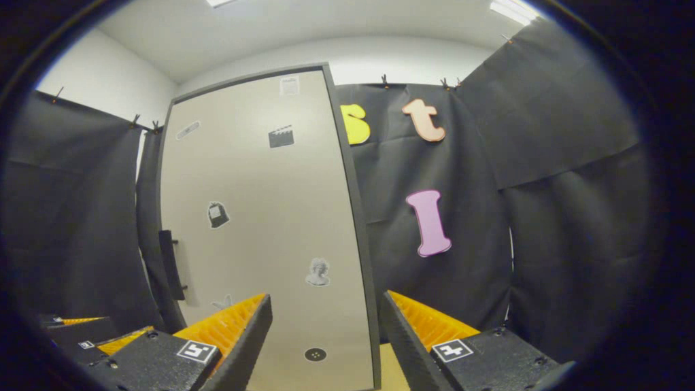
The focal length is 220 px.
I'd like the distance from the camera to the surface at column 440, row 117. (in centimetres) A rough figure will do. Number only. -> 92
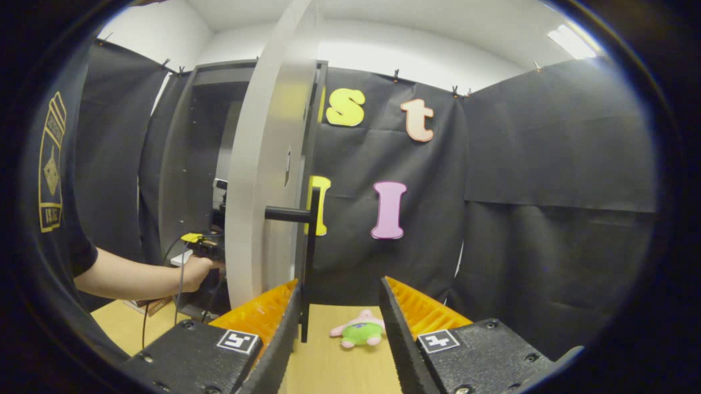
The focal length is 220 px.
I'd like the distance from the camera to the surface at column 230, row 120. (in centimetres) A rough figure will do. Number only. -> 64
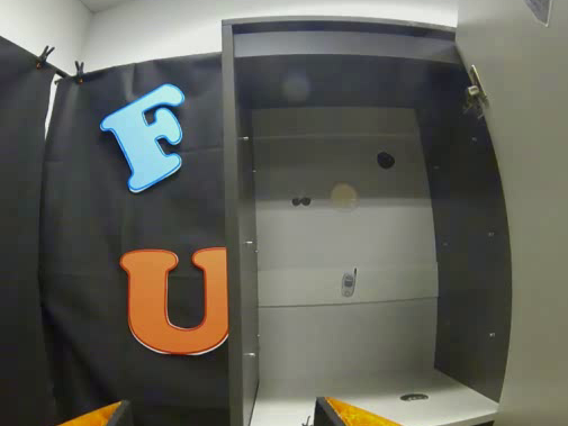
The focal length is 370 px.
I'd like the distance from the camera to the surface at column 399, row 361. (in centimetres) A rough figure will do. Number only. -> 60
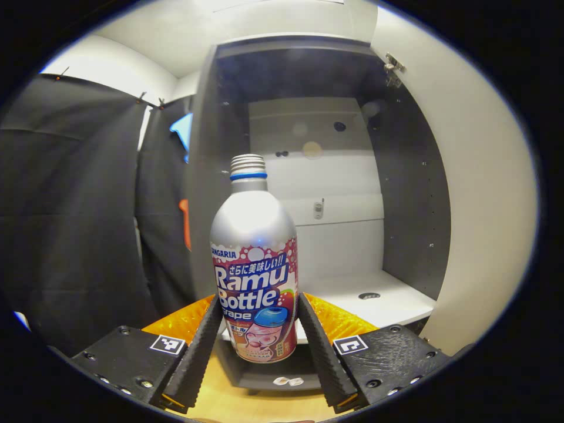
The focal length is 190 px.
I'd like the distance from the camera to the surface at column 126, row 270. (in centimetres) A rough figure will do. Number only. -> 58
